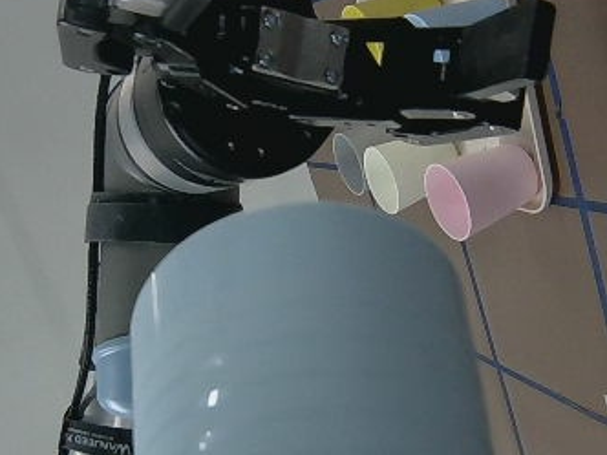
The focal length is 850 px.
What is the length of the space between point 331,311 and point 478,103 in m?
0.186

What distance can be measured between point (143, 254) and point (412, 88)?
0.186m

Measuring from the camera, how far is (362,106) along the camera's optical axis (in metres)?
0.302

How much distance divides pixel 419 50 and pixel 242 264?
0.562 feet

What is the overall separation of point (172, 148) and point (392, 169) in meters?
0.565

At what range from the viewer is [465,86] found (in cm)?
29.9

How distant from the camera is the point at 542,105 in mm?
762

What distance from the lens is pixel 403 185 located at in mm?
908

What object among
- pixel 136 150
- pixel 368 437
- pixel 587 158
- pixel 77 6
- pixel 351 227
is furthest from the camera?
pixel 587 158

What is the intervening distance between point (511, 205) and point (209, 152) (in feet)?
1.644

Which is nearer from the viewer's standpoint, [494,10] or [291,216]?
[291,216]

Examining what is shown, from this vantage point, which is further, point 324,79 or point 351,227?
point 324,79

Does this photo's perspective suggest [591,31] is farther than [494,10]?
No

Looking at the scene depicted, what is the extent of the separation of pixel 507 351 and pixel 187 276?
89.8 cm

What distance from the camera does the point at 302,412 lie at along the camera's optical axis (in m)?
0.133

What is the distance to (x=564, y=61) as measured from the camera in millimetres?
710

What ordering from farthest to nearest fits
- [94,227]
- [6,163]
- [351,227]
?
[6,163] → [94,227] → [351,227]

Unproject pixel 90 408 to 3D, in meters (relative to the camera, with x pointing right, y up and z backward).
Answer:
(-0.137, -0.116, -0.535)

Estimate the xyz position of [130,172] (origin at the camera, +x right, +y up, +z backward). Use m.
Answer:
(-0.083, 0.026, -0.410)

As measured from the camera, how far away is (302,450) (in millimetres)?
131

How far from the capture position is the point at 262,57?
0.286 metres

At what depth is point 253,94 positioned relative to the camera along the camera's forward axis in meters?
0.297

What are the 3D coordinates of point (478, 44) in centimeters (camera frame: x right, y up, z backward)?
(5.8, 6.1, -29.4)
